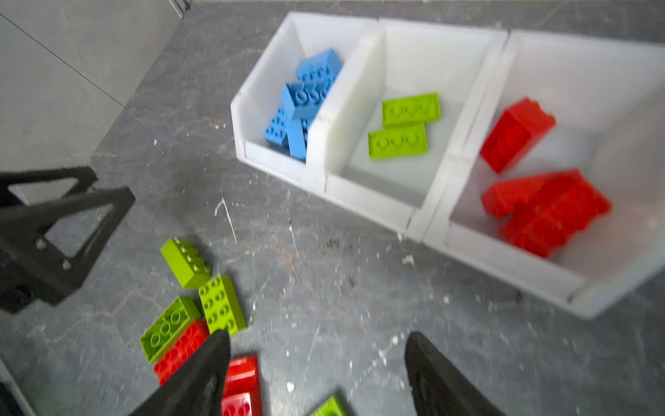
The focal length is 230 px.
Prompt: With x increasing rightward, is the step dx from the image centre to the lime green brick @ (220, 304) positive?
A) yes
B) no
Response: B) no

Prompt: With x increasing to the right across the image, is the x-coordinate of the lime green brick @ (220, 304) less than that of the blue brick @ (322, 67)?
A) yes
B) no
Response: A) yes

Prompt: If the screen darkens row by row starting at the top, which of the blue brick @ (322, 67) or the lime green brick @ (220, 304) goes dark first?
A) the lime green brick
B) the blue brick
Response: B) the blue brick

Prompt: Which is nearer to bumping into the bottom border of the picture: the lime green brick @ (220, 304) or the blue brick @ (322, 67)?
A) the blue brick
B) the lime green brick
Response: B) the lime green brick

